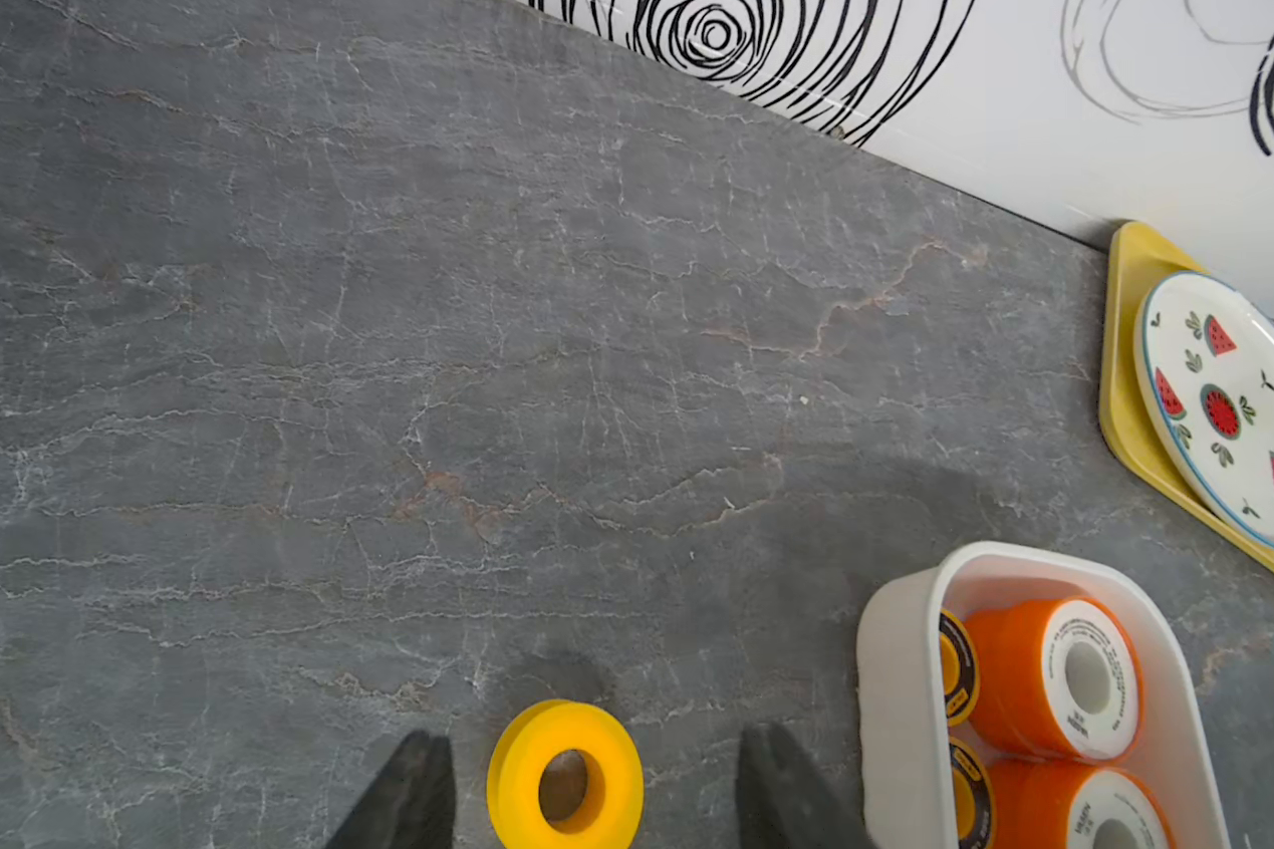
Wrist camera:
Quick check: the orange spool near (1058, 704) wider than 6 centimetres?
Yes.
